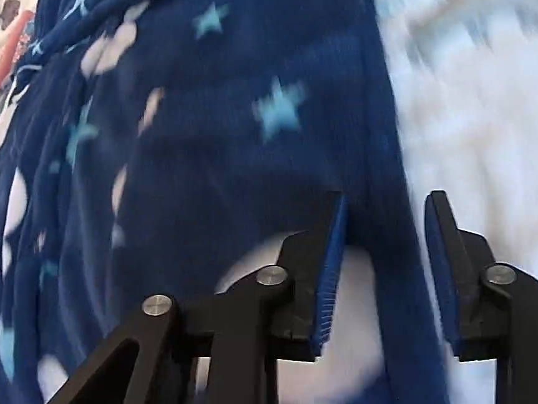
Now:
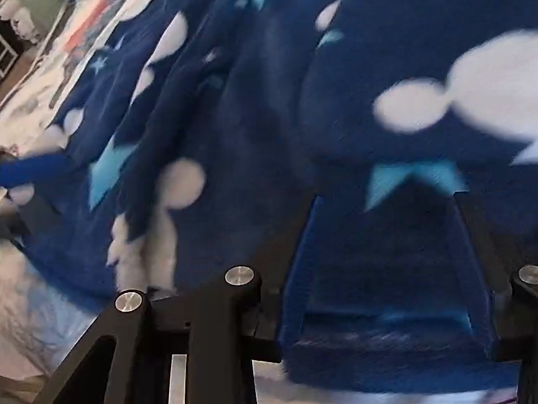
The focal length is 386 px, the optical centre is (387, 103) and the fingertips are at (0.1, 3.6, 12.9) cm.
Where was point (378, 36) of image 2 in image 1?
[157, 238]
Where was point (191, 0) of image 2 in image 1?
[26, 147]
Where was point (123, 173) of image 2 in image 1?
[16, 360]
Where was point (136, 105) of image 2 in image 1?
[6, 285]
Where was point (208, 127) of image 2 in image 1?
[56, 326]
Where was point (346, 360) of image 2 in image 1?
out of view
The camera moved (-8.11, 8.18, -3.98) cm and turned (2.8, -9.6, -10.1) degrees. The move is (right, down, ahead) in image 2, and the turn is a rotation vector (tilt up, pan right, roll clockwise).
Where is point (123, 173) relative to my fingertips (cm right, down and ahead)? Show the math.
In image 1: (16, 360)
Lens distortion: too large to triangulate
Estimated depth ≈ 17.4 cm
Right of the camera ≈ -14.5 cm
Down from the camera ≈ 3.9 cm
Offset = (right, down, depth) − fingertips = (-14.5, 3.9, 17.4) − (0.1, 3.6, 12.9) = (-14.6, 0.3, 4.5) cm
If I closed now, would that point be between the fingertips? no
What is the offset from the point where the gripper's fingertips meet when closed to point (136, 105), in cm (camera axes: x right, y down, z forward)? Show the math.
In image 1: (6, 285)
Lens distortion: too large to triangulate
Estimated depth ≈ 20.9 cm
Right of the camera ≈ -16.0 cm
Down from the camera ≈ 0.1 cm
Offset = (right, down, depth) − fingertips = (-16.0, 0.1, 20.9) − (0.1, 3.6, 12.9) = (-16.1, -3.5, 8.0) cm
If I closed now, would that point be between the fingertips? no
